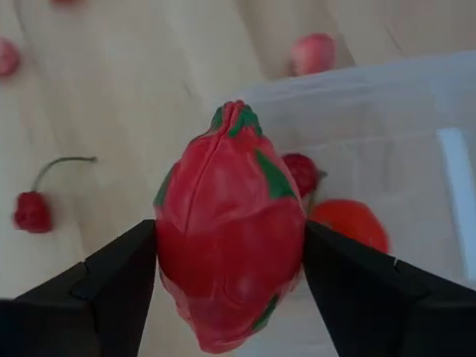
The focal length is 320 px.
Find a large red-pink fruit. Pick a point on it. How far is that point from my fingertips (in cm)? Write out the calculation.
Where the fingertips would meet: at (229, 237), depth ≈ 11.0 cm
Large red-pink fruit: at (229, 268), depth ≈ 8.5 cm
Ahead = object depth - fingertip depth = 8.5 - 11.0 = -2.5 cm
Right of the fingertips ≈ -0.2 cm
Down from the fingertips ≈ 0.4 cm
Straight-line distance = √(ahead² + right² + down²) = √((-2.5)² + (-0.2)² + 0.4²) = 2.5 cm
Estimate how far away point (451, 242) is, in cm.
17.1
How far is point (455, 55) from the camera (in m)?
0.183
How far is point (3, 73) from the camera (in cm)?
20.5
